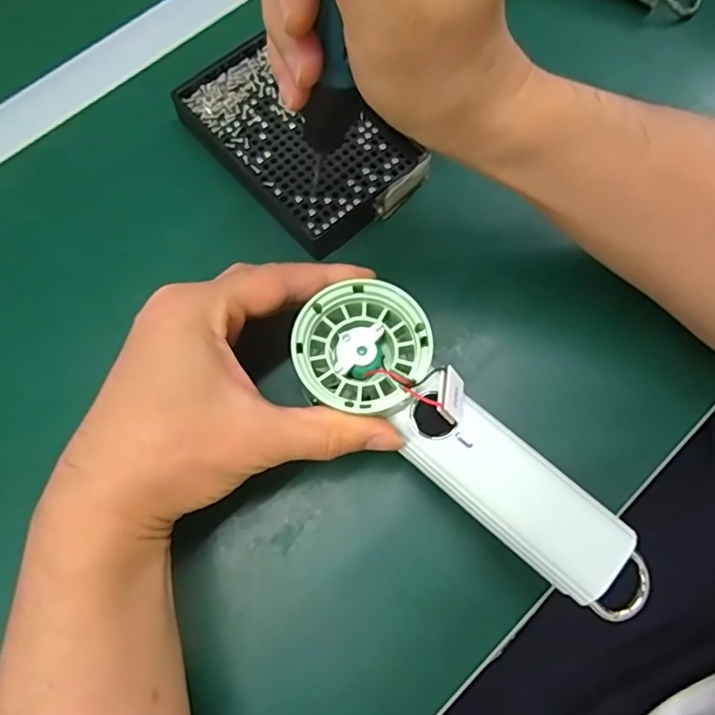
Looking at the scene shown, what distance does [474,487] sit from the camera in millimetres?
243

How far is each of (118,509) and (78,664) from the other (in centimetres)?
5.2

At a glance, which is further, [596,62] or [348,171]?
[596,62]

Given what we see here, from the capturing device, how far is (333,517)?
0.278 meters

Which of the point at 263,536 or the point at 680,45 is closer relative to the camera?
the point at 263,536

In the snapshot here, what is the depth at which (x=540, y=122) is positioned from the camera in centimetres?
21.4

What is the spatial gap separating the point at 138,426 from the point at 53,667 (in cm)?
8.5

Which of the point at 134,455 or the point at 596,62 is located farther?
the point at 596,62

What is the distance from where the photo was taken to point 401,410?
0.823 ft

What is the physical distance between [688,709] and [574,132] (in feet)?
1.076

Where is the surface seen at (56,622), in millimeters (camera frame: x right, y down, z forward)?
(-105, 92, 192)

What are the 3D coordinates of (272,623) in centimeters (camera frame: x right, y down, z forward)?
(-4.1, 12.8, 26.5)

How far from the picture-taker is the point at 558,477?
0.244 meters

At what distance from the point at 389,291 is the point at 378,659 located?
174mm

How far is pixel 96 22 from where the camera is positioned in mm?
1093

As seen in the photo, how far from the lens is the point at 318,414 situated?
0.761ft

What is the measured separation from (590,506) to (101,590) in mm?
200

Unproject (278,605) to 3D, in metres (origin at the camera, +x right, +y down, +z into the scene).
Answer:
(-0.039, 0.121, 0.267)

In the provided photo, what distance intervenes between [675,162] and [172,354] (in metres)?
0.218

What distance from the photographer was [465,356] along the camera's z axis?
11.95 inches

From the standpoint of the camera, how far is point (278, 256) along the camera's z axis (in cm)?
32.8

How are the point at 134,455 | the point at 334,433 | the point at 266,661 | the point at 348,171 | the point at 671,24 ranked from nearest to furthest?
the point at 134,455, the point at 334,433, the point at 266,661, the point at 348,171, the point at 671,24

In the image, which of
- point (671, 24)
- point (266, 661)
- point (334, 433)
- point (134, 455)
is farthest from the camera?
point (671, 24)
